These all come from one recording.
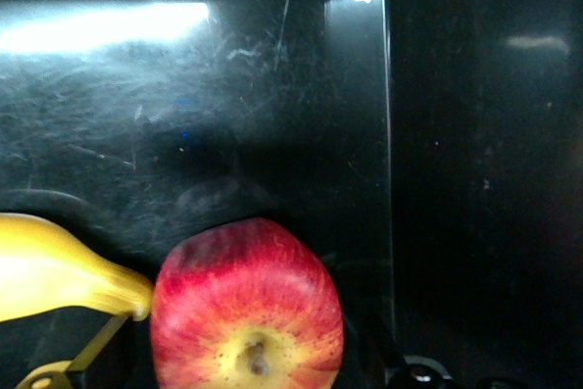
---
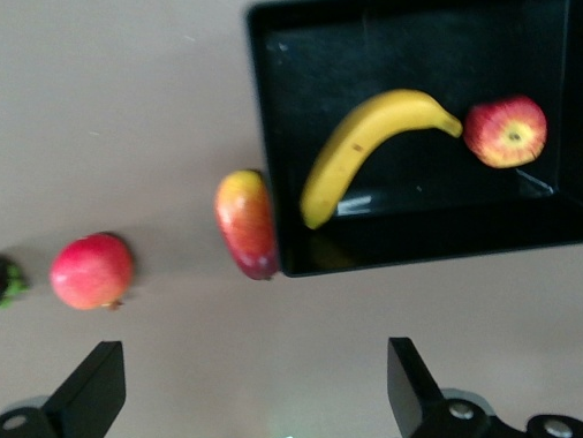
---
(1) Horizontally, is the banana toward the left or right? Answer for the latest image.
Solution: Right
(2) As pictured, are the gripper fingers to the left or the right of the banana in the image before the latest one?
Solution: Right
